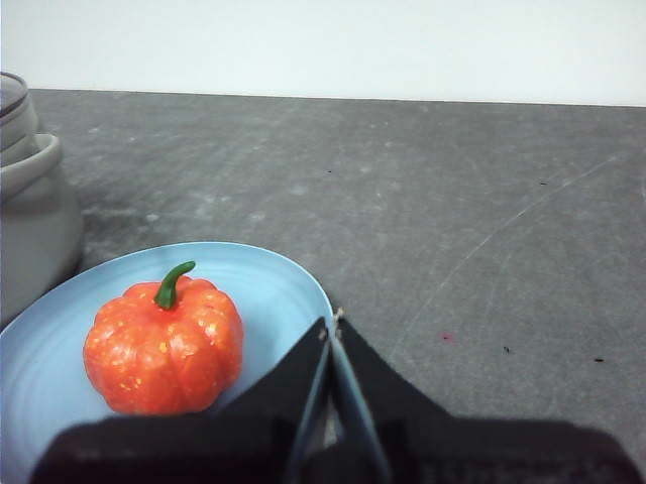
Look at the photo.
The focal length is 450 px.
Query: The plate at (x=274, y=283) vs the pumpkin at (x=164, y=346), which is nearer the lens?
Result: The pumpkin, by the look of it.
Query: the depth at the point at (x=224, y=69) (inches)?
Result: Looks like 30.6 in.
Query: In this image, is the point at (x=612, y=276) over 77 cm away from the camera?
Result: No.
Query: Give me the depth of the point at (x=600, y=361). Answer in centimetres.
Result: Roughly 27.2 cm.
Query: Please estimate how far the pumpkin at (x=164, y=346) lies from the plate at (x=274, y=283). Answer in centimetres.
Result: 11.8 cm
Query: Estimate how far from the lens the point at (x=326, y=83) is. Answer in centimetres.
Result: The point at (x=326, y=83) sits about 75.1 cm away.
